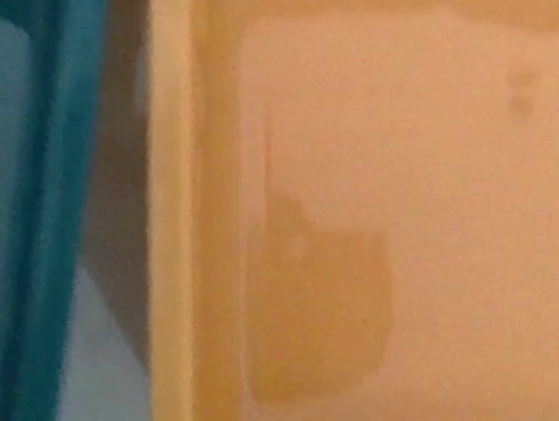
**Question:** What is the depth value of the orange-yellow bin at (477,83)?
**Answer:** 0.183 metres

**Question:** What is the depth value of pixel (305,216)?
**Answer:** 0.178 metres

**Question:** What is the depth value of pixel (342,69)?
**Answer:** 0.177 metres

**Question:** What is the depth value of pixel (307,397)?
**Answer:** 0.182 metres

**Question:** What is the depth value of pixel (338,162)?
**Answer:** 0.179 metres

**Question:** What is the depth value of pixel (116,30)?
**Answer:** 0.169 metres

